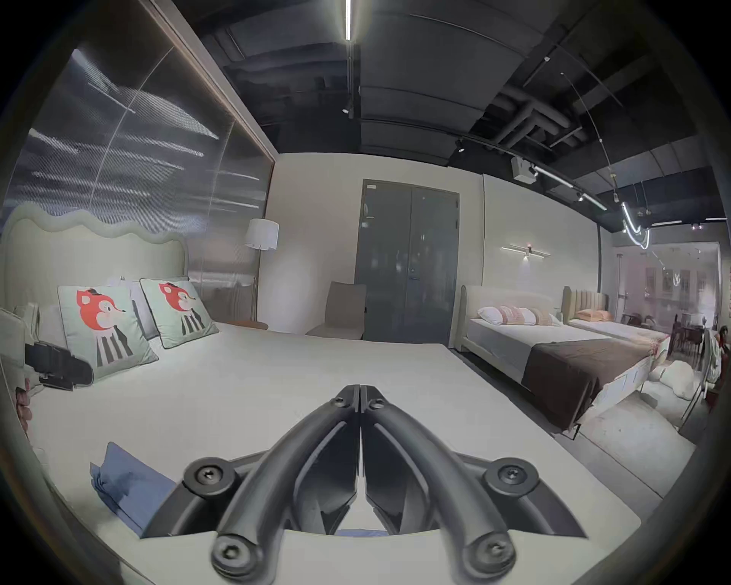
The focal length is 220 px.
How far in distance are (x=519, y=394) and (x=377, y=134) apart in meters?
3.316

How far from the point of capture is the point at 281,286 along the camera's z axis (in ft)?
9.213

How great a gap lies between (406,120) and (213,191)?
221.6 cm

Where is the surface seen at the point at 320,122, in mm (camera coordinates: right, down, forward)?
(-727, -2744, 2725)

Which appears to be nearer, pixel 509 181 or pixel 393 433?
pixel 393 433

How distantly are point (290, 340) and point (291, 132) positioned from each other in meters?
3.348

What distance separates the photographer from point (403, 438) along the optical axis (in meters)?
0.066

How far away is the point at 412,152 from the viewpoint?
8.673 feet

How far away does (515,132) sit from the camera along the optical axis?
7.355 ft

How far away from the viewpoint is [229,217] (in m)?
1.969

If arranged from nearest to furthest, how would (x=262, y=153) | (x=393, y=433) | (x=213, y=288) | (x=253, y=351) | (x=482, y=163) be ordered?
(x=393, y=433), (x=253, y=351), (x=213, y=288), (x=262, y=153), (x=482, y=163)

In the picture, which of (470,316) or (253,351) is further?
(470,316)

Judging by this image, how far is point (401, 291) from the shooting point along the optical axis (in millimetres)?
2936

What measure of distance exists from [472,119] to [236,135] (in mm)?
2616

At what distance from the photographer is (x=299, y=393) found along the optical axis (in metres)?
0.640

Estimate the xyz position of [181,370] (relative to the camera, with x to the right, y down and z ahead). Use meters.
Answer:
(-0.696, 0.291, 0.592)

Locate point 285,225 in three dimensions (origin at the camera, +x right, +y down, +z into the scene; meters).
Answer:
(-1.107, -0.952, 2.790)

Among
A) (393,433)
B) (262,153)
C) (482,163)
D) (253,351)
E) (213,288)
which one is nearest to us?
(393,433)

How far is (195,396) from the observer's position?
47.7 cm

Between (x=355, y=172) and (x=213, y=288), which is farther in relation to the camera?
(x=355, y=172)

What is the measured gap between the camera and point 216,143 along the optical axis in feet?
4.618

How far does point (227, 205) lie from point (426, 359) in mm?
2349

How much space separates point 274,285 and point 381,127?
2495mm
